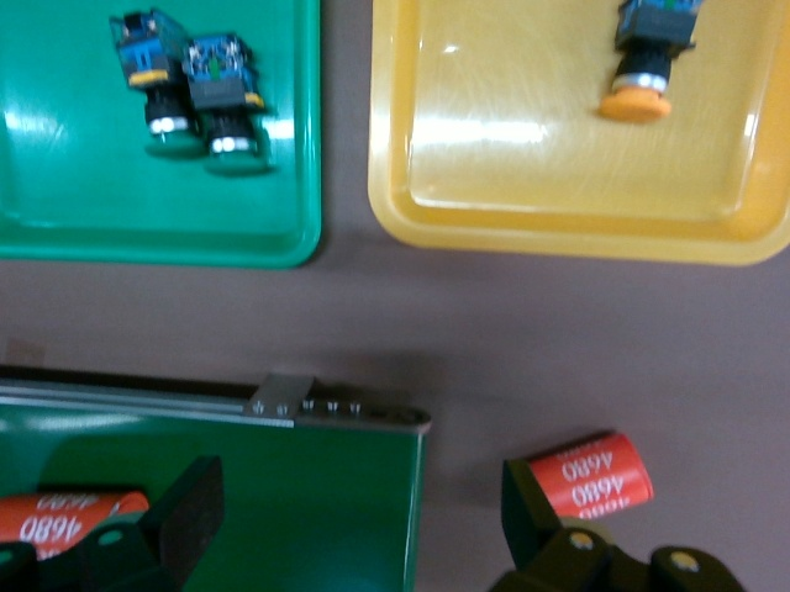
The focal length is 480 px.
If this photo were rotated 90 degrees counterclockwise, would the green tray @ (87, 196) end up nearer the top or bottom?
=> bottom
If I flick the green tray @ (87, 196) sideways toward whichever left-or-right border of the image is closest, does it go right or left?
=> left
